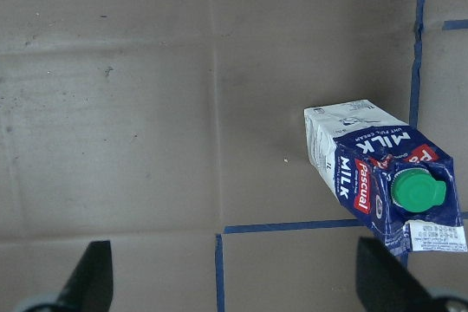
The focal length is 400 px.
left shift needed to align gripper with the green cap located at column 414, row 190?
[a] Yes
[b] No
[b] No
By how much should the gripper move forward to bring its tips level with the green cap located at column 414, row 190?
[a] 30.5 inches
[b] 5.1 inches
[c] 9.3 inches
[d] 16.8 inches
[b] 5.1 inches
